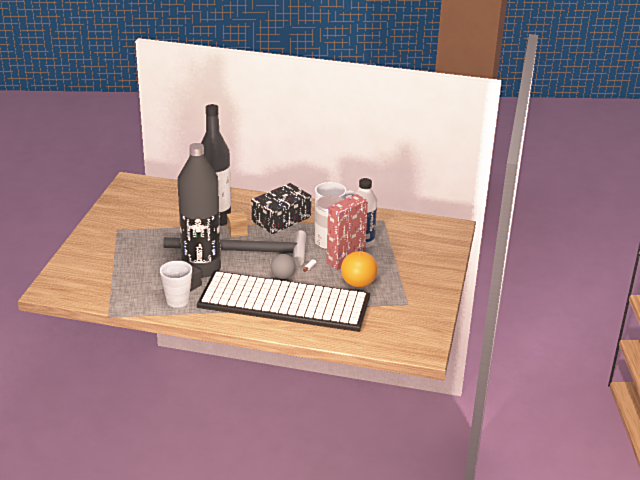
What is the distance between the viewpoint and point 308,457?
2999mm

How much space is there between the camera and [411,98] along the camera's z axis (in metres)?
2.749

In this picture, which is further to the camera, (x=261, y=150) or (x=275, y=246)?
(x=261, y=150)

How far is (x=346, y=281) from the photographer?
2.400m

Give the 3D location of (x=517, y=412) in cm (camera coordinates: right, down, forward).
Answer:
(57.9, 50.6, 317.5)

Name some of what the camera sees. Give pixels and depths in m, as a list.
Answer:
- bottle (199,213): 2.340 m
- ball (283,266): 2.400 m

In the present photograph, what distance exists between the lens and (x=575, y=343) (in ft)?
11.336

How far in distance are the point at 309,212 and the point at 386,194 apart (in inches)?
13.44

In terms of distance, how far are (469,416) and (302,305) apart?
102.5 cm

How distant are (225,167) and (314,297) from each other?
1.339ft

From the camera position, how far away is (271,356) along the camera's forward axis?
130.42 inches

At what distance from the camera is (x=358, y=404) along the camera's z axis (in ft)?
10.457

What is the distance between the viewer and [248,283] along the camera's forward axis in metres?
2.390

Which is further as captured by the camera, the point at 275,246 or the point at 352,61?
the point at 352,61

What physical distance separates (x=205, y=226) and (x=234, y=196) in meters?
0.386

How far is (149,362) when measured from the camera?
3.325 m

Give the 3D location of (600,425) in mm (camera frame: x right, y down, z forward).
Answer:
(813, 538, 3137)

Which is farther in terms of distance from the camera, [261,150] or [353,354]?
[261,150]
